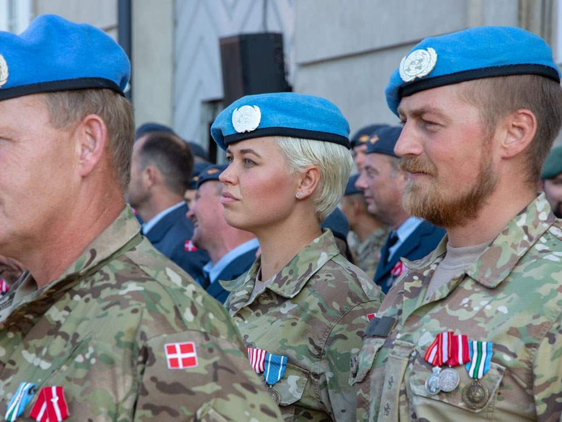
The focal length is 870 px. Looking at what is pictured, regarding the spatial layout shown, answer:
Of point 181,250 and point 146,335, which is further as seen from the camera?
point 181,250

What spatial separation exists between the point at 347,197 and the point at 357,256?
1.61 feet

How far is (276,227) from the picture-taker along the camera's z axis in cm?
335

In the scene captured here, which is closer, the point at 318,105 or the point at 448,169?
the point at 448,169

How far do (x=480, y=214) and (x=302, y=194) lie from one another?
99 cm

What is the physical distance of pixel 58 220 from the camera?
6.66 feet

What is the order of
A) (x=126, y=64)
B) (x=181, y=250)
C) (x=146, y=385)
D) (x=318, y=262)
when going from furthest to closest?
(x=181, y=250)
(x=318, y=262)
(x=126, y=64)
(x=146, y=385)

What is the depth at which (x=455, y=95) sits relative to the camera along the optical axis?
245 centimetres

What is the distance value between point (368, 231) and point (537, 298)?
4360mm

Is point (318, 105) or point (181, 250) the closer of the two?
point (318, 105)

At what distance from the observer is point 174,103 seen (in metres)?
11.1

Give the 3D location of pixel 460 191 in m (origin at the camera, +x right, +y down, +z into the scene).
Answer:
(0.51, -0.05, 2.46)

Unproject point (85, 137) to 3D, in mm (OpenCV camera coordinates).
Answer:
(-461, -173, 2041)

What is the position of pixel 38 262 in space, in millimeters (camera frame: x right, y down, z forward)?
(-589, 125, 2098)

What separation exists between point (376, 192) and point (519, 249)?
10.8 ft

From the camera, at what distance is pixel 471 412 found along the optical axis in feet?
7.18

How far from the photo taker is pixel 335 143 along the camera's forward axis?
136 inches

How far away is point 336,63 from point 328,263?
479 cm

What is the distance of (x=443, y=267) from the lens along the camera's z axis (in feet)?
8.55

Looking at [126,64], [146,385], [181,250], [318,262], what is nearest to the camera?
[146,385]

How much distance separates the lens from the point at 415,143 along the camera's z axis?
8.26 ft

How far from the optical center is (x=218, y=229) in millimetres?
5039

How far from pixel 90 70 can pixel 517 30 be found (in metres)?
1.24
